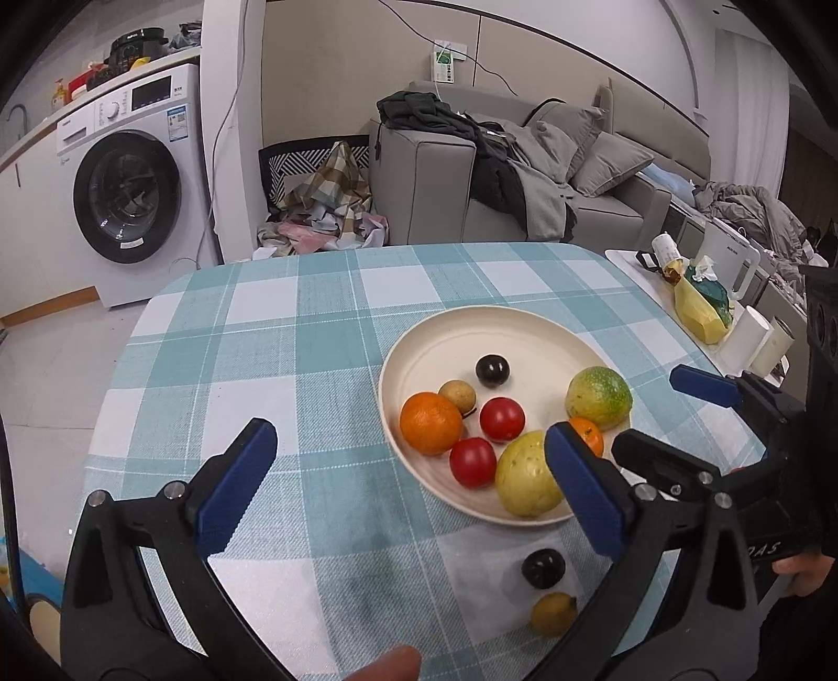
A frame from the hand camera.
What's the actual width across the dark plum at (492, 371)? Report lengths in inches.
1.0 inches
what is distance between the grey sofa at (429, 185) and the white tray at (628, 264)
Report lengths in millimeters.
590 millimeters
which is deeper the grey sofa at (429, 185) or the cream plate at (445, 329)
The grey sofa
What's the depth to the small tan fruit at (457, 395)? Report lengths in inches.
8.3 inches
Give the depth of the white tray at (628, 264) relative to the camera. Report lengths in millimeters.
687 millimeters
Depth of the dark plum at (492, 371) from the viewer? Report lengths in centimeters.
23.4 centimeters
